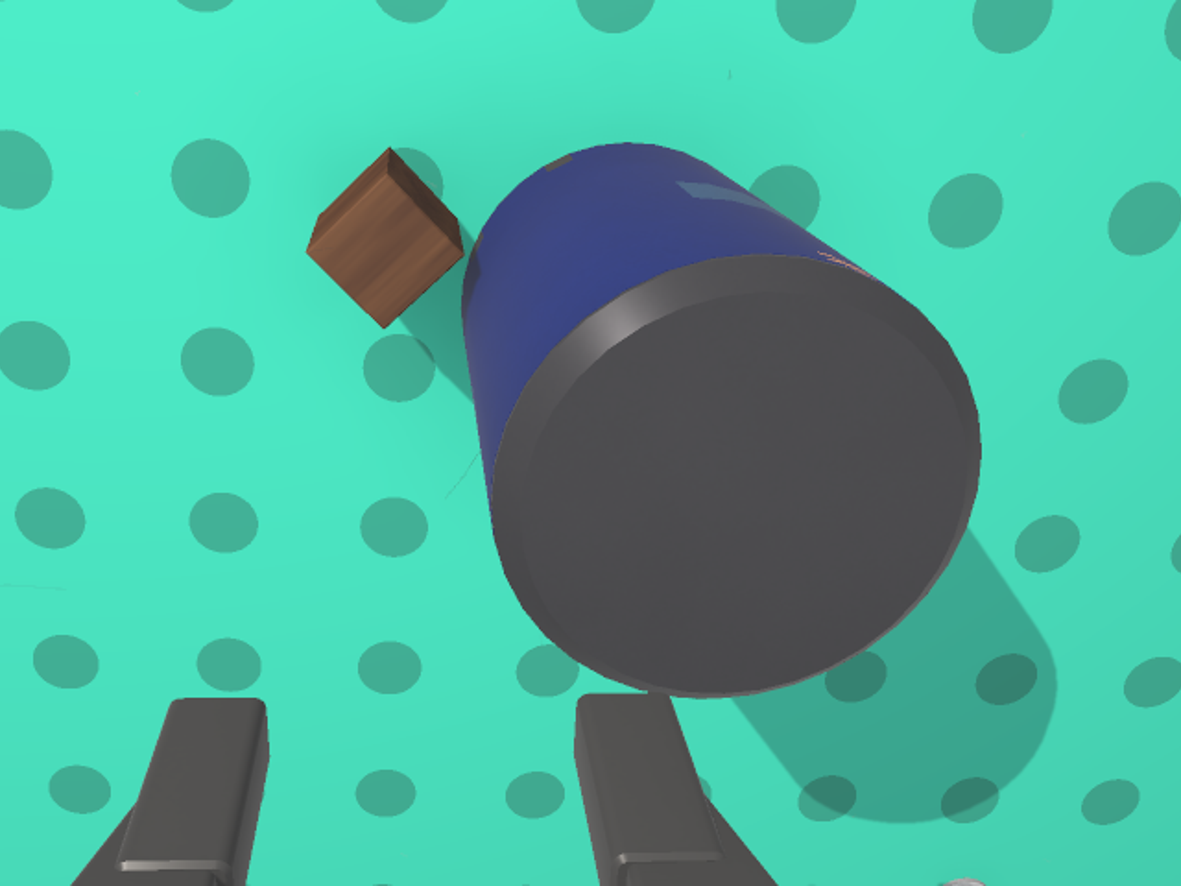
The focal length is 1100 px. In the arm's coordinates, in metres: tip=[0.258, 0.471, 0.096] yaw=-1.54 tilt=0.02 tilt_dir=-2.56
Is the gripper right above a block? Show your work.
Block: pixel (386, 239)
Spot straight below the gripper: (414, 300)
Offset right in the picture ≈ -0.005 m
Offset up in the picture ≈ 0.022 m
Picture right, in the arm's axes = (cos(yaw), sin(yaw)) = (cos(-1.54), sin(-1.54)) = (0.031, -1.000)
Picture up, in the arm's axes = (-sin(yaw), cos(yaw)) = (1.000, 0.031)
Move = offset right × picture right + offset up × picture up = -0.005 × (0.031, -1.000) + 0.022 × (1.000, 0.031) = (0.022, 0.006) m
New position = tip + move = (0.258, 0.471) + (0.022, 0.006) = (0.280, 0.477) m
Distance to move = √(0.022² + 0.006²) = 0.023 m
Lined up (within 0.02 m)? 0.023 ≥ 0.02, so no
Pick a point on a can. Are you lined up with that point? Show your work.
Can: pixel (705, 427)
Spot straight below the gripper: (414, 300)
Offset right in the picture ≈ 0.040 m
Offset up in the picture ≈ 0.013 m (measured parallel to the ground, though from here the point appears below the landing spot)
Picture right, in the arm's axes = (cos(yaw), sin(yaw)) = (cos(-1.54), sin(-1.54)) = (0.031, -1.000)
Picture up, in the arm's axes = (-sin(yaw), cos(yaw)) = (1.000, 0.031)
Move = offset right × picture right + offset up × picture up = 0.040 × (0.031, -1.000) + 0.013 × (1.000, 0.031) = (0.014, -0.040) m
New position = tip + move = (0.258, 0.471) + (0.014, -0.040) = (0.272, 0.431) m
Distance to move = √(0.014² + (-0.040)²) = 0.042 m
Lined up (within 0.02 m)? 0.042 ≥ 0.02, so no
